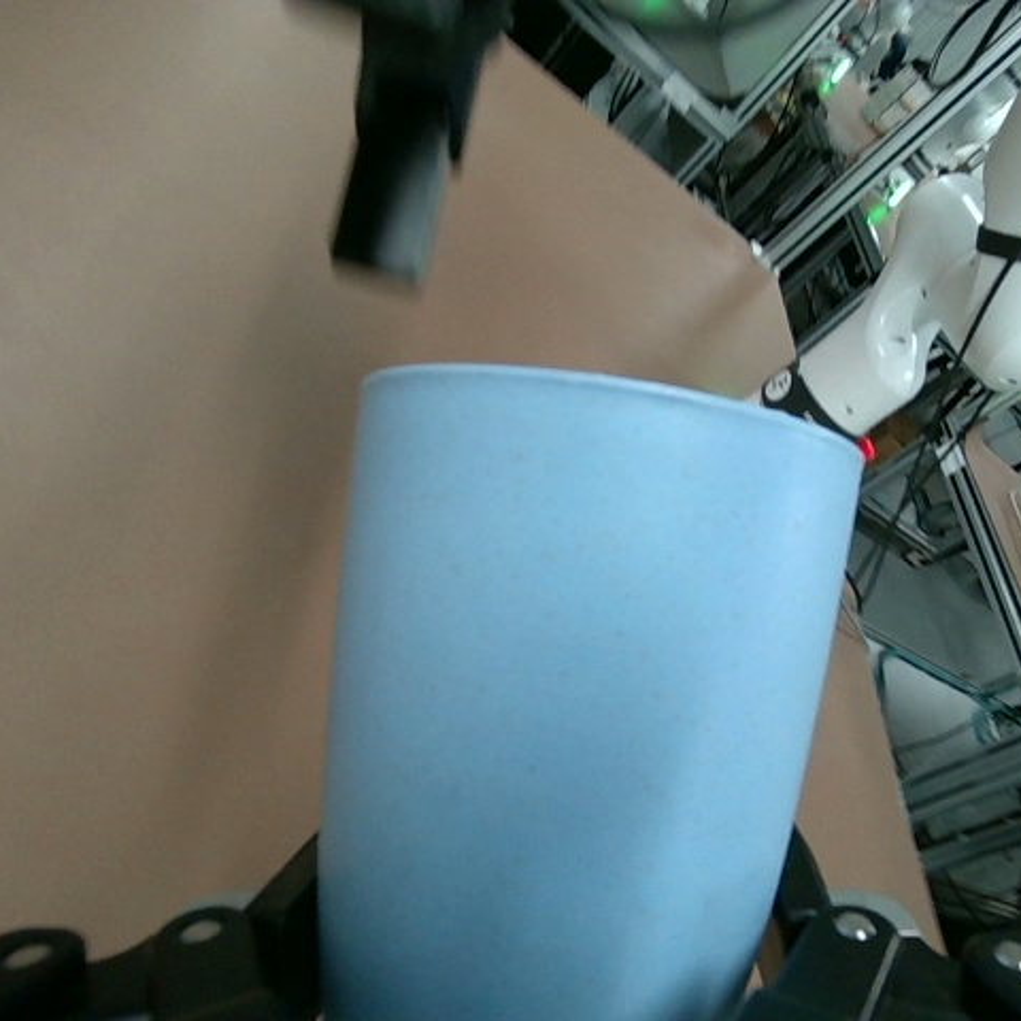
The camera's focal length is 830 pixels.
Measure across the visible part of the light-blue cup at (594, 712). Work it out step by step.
True size ≈ 6.4 cm
Opposite edges: (334, 683), (810, 736)
Size in the image = sqrt((810 - 334)^2 + (736 - 683)^2) = 479 px
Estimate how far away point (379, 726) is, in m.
0.100
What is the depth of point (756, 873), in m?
0.109
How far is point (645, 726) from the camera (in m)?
0.094
